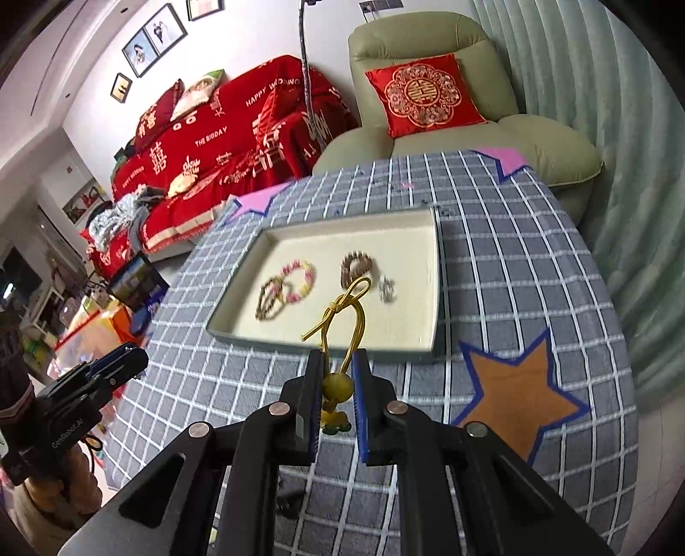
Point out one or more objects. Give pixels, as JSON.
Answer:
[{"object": "tray", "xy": [343, 349]}]

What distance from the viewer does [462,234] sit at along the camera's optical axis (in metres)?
0.326

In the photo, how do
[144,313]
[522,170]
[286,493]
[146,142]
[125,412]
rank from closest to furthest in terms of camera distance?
1. [286,493]
2. [125,412]
3. [522,170]
4. [144,313]
5. [146,142]

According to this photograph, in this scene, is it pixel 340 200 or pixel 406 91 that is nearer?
pixel 340 200

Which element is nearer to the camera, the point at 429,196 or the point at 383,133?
the point at 429,196

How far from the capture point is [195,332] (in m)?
0.389

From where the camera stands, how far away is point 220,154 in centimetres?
151.0

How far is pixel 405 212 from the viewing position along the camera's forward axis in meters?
0.346

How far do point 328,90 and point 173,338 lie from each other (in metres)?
1.542

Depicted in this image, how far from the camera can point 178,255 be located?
1713 millimetres

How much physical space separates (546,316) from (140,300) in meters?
0.975

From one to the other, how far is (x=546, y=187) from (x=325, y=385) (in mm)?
477

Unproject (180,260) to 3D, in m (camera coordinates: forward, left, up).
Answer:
(1.687, 1.133, 0.237)

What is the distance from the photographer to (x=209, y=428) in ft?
0.200

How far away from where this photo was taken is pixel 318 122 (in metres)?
1.011

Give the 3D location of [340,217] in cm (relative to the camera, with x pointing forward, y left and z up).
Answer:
(38.8, -0.8, 11.4)

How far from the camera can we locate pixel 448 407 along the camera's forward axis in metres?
0.206

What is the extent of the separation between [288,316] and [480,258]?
256 mm
